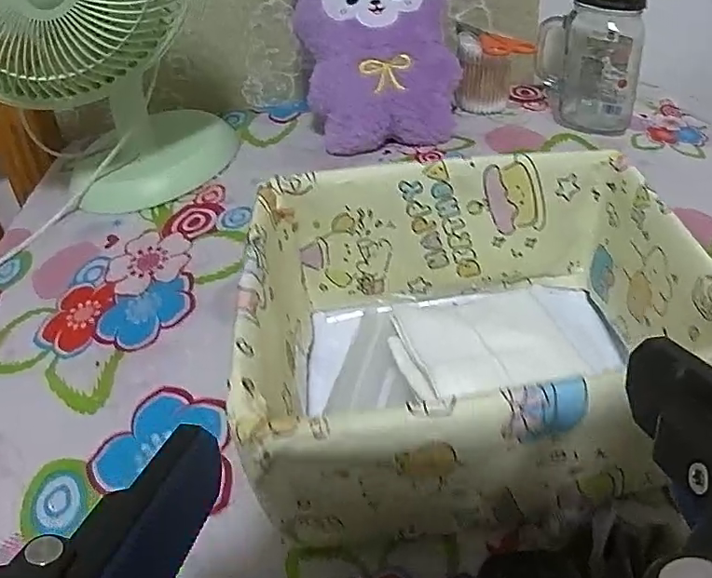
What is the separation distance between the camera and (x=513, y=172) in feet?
0.94

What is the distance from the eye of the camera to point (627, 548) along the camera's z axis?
0.607 feet

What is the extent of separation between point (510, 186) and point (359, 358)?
123 mm

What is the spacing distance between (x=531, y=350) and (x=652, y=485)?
8.7 cm

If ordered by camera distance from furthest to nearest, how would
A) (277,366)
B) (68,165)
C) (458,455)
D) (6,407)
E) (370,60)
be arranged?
(68,165) > (370,60) > (6,407) > (277,366) > (458,455)

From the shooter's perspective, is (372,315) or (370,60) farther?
(370,60)

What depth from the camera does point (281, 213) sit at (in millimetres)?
284

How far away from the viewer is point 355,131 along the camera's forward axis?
0.48 meters

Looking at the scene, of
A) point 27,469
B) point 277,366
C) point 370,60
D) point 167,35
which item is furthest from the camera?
point 370,60

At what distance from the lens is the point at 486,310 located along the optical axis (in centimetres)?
28.7

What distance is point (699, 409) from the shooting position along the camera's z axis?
0.08 metres

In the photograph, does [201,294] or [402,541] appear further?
[201,294]

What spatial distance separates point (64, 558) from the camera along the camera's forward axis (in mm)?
73

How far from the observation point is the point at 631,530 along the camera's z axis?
7.52 inches

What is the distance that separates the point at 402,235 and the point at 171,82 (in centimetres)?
41.7

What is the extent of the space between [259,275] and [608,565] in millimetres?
180

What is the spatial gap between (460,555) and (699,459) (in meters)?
0.18

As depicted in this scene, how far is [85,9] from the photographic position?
32.5 cm

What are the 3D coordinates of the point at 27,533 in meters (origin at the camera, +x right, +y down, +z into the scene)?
(-0.178, 0.128, 0.247)

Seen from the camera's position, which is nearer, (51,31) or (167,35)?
(51,31)

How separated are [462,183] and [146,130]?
33.9 centimetres

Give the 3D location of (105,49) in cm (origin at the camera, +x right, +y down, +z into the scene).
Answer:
(-18.5, -16.6, 35.7)

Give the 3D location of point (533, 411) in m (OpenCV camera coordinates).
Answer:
(0.054, 0.039, 0.169)
